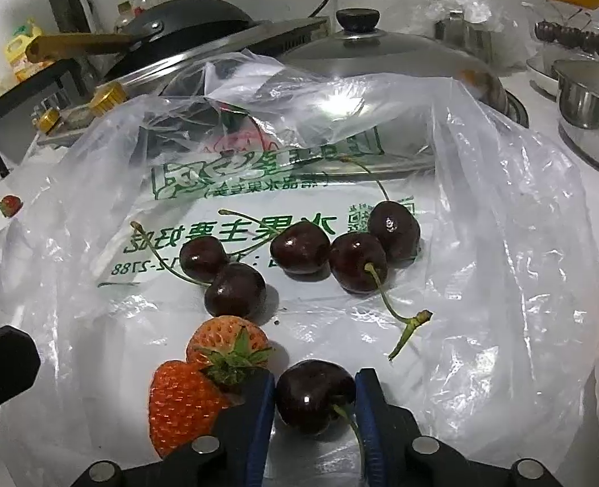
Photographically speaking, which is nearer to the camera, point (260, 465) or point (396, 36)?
point (260, 465)

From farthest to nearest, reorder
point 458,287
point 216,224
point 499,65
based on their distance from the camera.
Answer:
1. point 499,65
2. point 216,224
3. point 458,287

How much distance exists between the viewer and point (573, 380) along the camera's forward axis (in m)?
0.07

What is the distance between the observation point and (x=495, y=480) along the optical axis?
57 mm

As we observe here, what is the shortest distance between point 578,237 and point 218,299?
147mm

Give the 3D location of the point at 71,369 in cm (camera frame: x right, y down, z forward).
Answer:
(-13.0, 6.6, 15.8)

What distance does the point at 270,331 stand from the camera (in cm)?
15.5

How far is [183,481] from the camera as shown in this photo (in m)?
0.06

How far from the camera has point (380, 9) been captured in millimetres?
495

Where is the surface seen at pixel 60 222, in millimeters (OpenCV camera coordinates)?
(-139, -16, 171)

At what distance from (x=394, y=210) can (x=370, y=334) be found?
0.197ft

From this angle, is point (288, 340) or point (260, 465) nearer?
point (260, 465)

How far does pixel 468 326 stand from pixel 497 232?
3.6 centimetres

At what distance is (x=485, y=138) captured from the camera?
132mm

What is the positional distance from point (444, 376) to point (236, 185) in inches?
7.69

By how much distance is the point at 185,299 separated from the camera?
0.18 metres

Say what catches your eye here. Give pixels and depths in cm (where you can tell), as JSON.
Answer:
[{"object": "clear plastic bag", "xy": [489, 256]}, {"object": "dark cherry", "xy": [314, 394], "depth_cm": 10.5}]

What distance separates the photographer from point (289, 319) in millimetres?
159
